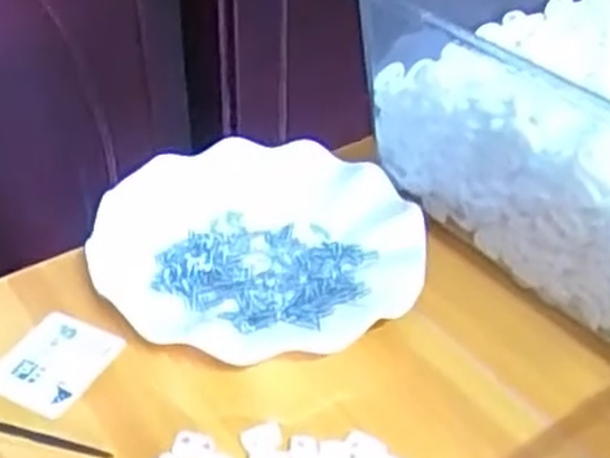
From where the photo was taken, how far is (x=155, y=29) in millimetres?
794

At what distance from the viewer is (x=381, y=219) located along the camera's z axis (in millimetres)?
525

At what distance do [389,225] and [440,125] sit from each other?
67 mm

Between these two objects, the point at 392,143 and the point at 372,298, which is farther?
the point at 392,143

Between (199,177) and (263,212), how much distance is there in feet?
0.151

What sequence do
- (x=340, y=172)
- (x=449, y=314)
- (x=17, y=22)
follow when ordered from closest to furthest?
(x=449, y=314)
(x=340, y=172)
(x=17, y=22)

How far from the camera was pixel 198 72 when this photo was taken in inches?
32.84

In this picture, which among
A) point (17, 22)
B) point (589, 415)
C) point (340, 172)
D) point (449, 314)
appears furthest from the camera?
point (17, 22)

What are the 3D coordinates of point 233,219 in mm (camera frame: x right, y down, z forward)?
(-44, -6, 538)

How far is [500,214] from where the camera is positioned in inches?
18.92

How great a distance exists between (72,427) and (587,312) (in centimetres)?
26.4

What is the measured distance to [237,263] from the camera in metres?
0.504

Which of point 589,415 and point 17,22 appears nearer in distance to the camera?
point 589,415

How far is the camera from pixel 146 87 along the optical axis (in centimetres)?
83.0

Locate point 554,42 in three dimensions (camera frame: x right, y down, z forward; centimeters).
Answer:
(15.9, -11.9, 57.8)

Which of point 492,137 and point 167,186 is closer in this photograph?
point 492,137

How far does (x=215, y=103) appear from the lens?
85.8 cm

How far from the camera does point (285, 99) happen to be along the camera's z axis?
34.54 inches

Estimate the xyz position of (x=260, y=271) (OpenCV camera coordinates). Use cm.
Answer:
(-2.5, 2.4, 50.1)

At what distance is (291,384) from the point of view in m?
0.462

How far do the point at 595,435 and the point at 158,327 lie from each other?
21.9 centimetres

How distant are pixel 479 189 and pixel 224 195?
156 millimetres

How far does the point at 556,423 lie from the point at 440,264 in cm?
12.1
